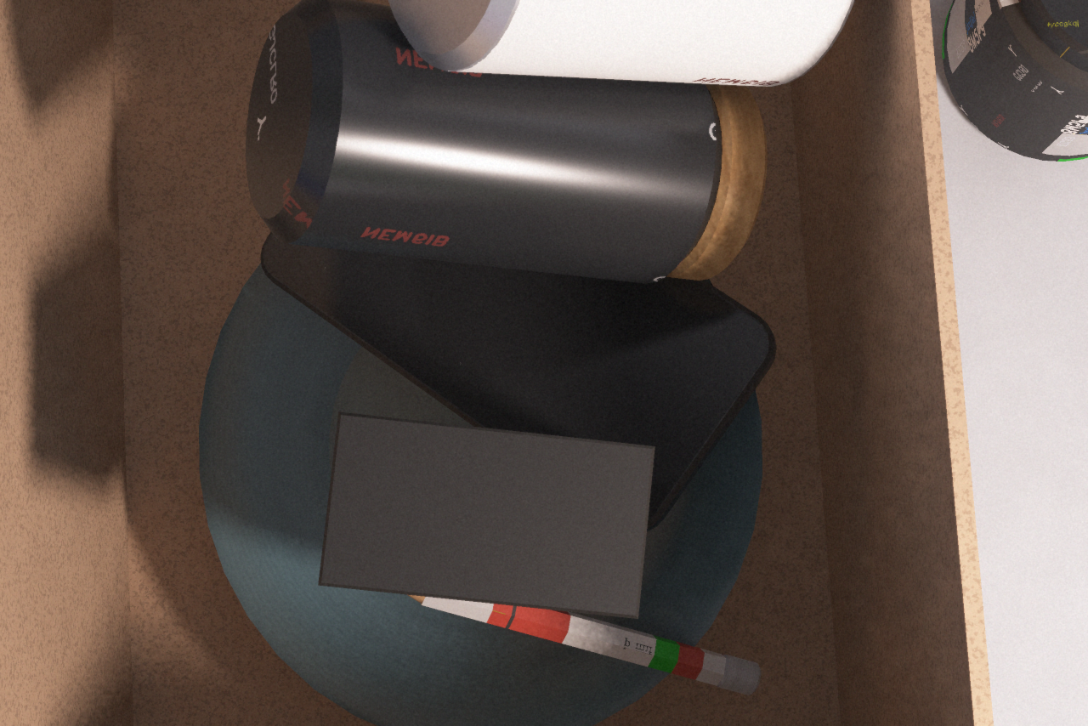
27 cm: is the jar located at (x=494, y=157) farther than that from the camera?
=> Yes.
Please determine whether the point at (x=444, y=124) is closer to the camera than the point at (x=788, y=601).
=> Yes.
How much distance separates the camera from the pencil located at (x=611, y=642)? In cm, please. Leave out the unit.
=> 57.8
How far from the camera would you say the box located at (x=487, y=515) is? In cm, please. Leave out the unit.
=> 48.5
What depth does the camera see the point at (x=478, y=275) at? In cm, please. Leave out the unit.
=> 59.4
